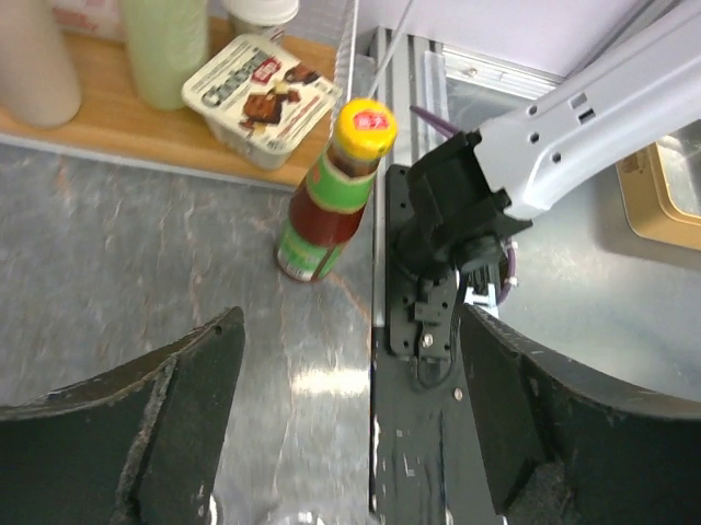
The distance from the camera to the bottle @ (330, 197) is 26.2 centimetres.
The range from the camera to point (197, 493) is 10.6 centimetres.
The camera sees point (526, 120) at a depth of 26.2 centimetres.
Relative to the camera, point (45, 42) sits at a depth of 29.8 centimetres.
